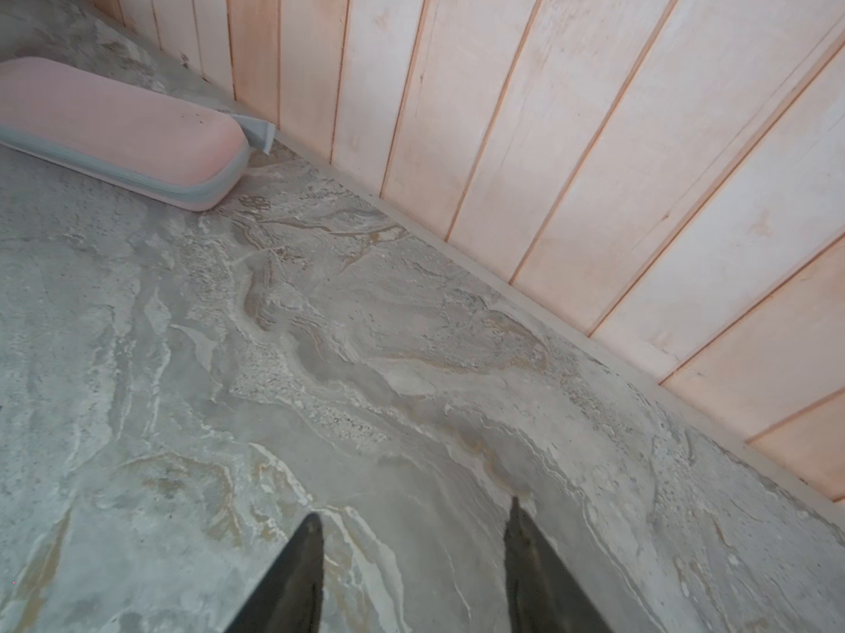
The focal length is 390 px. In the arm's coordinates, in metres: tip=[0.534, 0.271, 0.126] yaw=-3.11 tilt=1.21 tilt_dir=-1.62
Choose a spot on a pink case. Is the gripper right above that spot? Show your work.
Pink case: pixel (156, 144)
Spot straight below the gripper: (370, 606)
Gap right in the image ~ -0.172 m
Gap up in the image ~ 0.229 m
Image right, in the arm's axes = (cos(yaw), sin(yaw)) = (cos(-3.11), sin(-3.11)) = (-1.000, -0.032)
Image up, in the arm's axes = (-sin(yaw), cos(yaw)) = (0.032, -1.000)
Move = gap right * image right + gap up * image up = -0.172 * (-1.000, -0.032) + 0.229 * (0.032, -1.000) = (0.179, -0.223) m
Goal = tip + move = (0.534, 0.271) + (0.179, -0.223) = (0.713, 0.048) m
Distance to move = sqrt(0.179**2 + (-0.223)**2) = 0.286 m
Lined up (within 0.02 m)? 0.286 >= 0.02, so no
